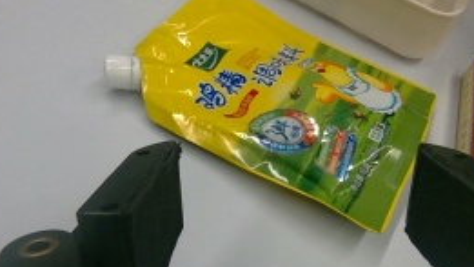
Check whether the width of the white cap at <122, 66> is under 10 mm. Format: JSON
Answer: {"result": false}
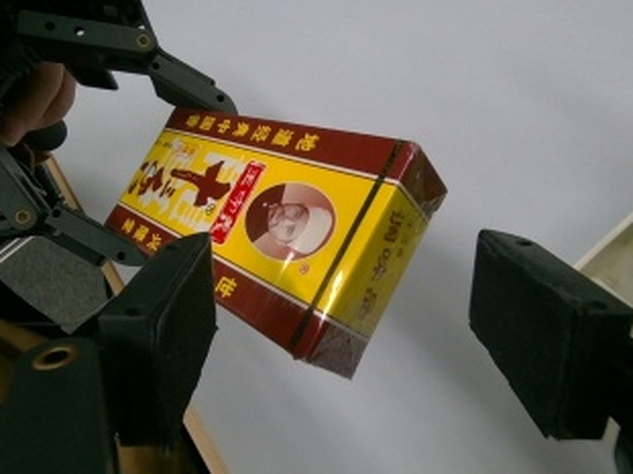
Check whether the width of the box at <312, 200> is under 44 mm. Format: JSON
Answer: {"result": false}
